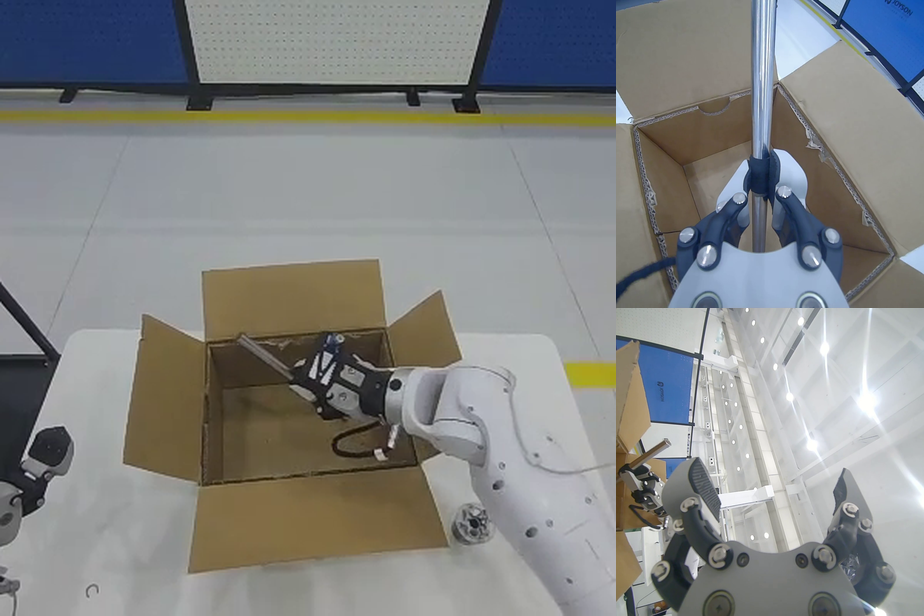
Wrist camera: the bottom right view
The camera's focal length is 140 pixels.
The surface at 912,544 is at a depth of 222.2 centimeters.
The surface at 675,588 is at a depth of 6.3 centimeters.
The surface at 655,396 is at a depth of 220.3 centimeters.
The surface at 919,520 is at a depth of 213.0 centimeters.
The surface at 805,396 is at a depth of 395.8 centimeters.
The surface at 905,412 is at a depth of 224.6 centimeters.
